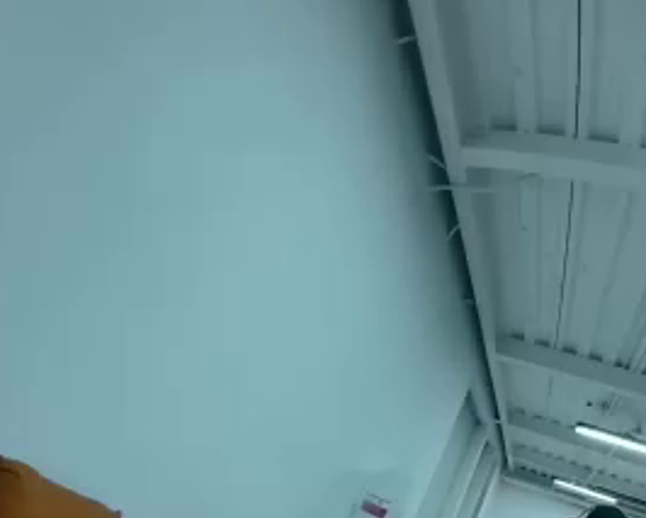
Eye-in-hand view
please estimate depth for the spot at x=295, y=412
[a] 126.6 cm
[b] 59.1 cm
[a]

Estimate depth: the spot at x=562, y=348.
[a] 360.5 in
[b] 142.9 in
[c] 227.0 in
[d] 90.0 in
[d]

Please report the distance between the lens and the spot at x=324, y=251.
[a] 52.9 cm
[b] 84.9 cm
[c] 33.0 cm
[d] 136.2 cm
[d]

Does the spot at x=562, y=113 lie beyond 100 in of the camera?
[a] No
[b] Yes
[a]

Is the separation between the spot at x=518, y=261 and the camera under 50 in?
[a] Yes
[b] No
[b]

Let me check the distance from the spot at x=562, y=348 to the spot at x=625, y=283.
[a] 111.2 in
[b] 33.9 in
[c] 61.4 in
[b]

